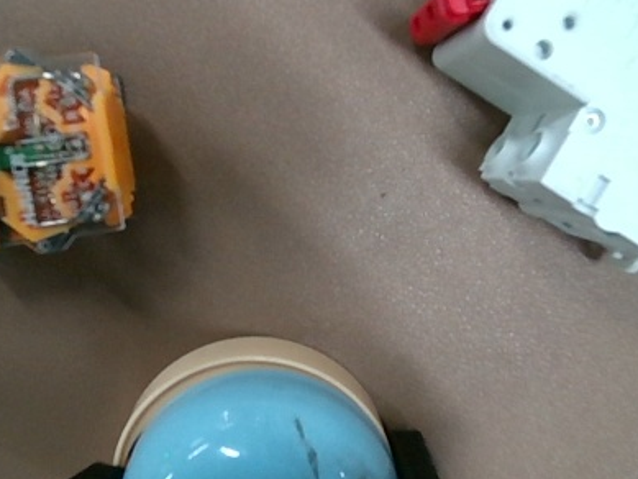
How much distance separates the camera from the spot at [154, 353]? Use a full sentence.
The camera is separated from the spot at [154, 353] by 14.6 centimeters.
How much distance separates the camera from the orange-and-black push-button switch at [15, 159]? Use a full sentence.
The camera is separated from the orange-and-black push-button switch at [15, 159] by 11.0 centimeters.
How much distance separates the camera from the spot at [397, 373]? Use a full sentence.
The camera is separated from the spot at [397, 373] by 15.1 centimeters.
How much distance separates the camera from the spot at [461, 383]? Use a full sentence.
The camera is separated from the spot at [461, 383] by 15.3 centimeters.
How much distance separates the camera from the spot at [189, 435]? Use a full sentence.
The camera is separated from the spot at [189, 435] by 12.1 centimeters.
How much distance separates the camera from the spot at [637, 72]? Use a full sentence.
The camera is separated from the spot at [637, 72] by 11.2 centimeters.
